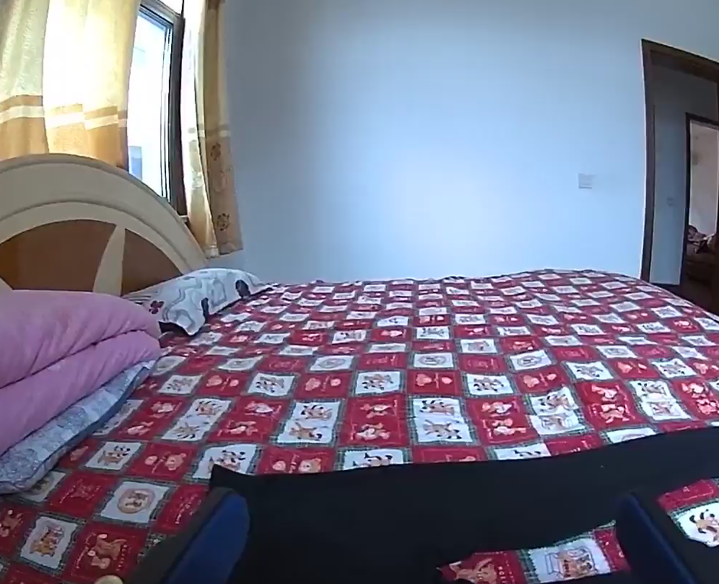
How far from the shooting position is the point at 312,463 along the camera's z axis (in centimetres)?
47.3

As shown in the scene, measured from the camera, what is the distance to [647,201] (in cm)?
214.4

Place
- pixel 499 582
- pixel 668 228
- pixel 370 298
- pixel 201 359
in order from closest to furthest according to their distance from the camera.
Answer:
pixel 499 582
pixel 201 359
pixel 370 298
pixel 668 228

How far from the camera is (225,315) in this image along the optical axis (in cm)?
115.8

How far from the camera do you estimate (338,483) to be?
40.4cm

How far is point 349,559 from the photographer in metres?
0.298

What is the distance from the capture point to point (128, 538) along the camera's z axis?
0.347 metres

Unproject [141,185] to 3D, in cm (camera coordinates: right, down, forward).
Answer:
(-71.5, -36.5, 129.6)

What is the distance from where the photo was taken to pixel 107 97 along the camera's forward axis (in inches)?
42.52

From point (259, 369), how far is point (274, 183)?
166.0 centimetres

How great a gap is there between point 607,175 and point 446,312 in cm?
174.3

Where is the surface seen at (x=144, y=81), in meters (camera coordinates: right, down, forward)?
(-0.863, -0.851, 1.460)

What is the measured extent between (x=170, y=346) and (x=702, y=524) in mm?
995

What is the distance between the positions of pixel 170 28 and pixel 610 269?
2569 mm

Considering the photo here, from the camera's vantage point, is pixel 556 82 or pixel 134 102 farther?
pixel 556 82

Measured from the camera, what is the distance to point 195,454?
49.7 centimetres

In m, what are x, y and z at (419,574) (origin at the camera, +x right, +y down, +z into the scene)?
(0.039, 0.205, 0.274)

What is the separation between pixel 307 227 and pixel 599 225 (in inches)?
62.46

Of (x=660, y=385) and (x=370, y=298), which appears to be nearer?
(x=660, y=385)

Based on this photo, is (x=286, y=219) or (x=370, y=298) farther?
(x=286, y=219)

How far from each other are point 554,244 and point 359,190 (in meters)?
1.083

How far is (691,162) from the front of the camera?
315.9 centimetres

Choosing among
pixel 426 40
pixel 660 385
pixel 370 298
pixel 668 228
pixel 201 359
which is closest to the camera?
pixel 660 385
